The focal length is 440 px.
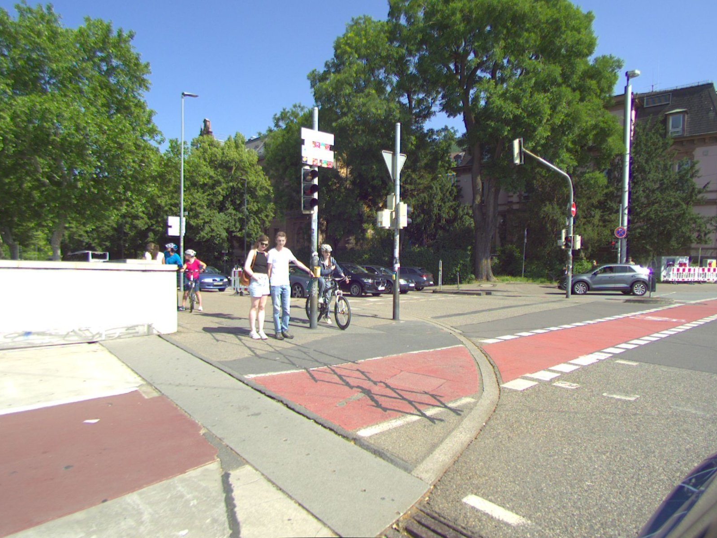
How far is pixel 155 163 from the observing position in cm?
2764

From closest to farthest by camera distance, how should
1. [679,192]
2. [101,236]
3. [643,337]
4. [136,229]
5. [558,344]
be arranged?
1. [558,344]
2. [643,337]
3. [679,192]
4. [136,229]
5. [101,236]

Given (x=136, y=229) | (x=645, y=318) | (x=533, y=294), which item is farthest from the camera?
(x=136, y=229)

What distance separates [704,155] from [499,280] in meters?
18.2

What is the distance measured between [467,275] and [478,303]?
44.5 ft

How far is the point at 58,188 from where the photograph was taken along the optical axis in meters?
25.4

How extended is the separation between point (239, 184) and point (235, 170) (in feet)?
12.3

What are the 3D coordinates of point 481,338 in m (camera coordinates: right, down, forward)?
(2.38, 1.30, 8.80)

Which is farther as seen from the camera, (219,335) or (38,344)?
(219,335)

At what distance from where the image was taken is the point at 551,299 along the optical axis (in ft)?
62.3

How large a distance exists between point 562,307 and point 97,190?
27001 mm

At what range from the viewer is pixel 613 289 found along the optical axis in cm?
2280

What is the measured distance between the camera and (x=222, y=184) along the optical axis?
146 feet

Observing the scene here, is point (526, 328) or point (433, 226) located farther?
point (433, 226)

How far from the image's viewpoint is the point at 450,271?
99.5ft

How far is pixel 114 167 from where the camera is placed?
30856 millimetres

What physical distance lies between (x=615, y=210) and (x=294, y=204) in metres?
22.0

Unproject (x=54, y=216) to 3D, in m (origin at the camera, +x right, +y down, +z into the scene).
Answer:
(-18.39, -3.05, 25.96)

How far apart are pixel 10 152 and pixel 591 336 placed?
102 feet

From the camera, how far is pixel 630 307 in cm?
1590

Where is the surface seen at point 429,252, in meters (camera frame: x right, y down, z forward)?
(4.97, -1.13, 31.41)

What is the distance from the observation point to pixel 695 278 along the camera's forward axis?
29.4 metres
